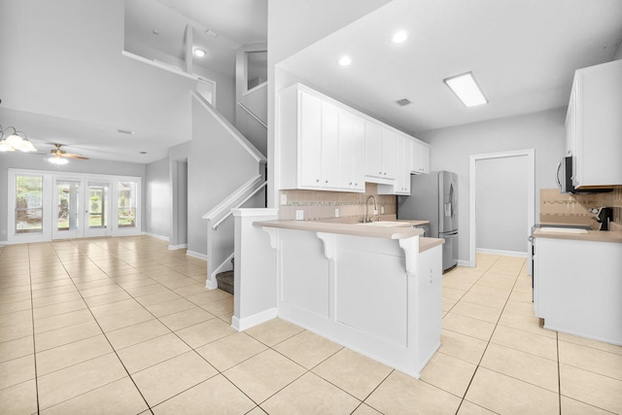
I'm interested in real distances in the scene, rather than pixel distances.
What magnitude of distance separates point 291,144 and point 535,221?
14.1ft

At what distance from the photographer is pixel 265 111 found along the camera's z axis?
18.1ft

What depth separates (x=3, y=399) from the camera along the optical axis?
1674 millimetres

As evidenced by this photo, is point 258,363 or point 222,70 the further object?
point 222,70

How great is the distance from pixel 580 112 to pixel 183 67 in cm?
875

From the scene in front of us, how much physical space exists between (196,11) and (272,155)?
15.2 feet

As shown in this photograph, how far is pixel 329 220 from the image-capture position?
146 inches

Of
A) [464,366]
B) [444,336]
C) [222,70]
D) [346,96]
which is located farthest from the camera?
[222,70]

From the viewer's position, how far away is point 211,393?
1.74m

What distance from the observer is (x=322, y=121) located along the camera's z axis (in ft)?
10.1

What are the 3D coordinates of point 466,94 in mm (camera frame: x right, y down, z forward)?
(2155, -1567, 3834)

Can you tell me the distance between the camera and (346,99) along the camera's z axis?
156 inches

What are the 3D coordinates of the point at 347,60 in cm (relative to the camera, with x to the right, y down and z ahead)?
(39, -155, 292)

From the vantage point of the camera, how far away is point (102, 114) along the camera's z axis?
5188mm

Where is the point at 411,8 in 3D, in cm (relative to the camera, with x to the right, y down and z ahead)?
(77, -153, 212)

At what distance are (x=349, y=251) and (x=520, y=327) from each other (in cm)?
190

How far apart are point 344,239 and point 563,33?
2.63m

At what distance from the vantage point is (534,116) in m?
4.55

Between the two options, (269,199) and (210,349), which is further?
(269,199)

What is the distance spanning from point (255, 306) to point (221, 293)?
3.82ft

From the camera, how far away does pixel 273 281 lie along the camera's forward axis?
2.89m

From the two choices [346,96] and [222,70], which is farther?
[222,70]

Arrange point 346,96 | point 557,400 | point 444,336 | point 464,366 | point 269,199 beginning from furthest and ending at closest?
point 346,96, point 269,199, point 444,336, point 464,366, point 557,400
